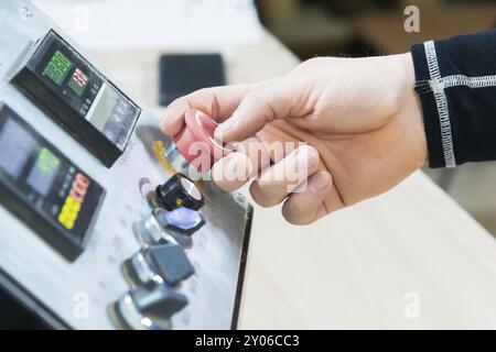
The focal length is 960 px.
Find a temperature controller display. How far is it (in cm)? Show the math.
Position in the image: (78, 98)
Opposite edges: (33, 53), (126, 144)
Size in the image = √((126 − 33)² + (144 − 53)²) = 130 px
Physical size ≈ 7.5 cm
Distance = focal length × physical size / size in the image = 960 × 7.5 / 130 = 55.4 cm
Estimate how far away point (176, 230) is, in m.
0.545
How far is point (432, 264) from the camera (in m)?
0.730
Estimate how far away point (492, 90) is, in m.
0.667
